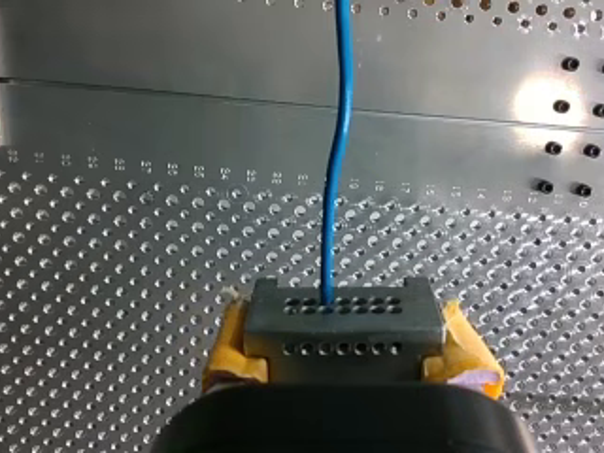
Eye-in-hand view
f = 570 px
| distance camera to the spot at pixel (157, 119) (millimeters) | 434 |
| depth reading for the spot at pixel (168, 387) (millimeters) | 497 |
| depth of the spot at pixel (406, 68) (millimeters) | 414 |
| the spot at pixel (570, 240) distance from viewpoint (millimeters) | 443 |
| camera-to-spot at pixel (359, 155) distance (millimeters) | 433 |
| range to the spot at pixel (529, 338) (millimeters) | 469 |
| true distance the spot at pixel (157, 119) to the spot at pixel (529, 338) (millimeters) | 348 |
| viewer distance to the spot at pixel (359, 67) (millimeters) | 415 |
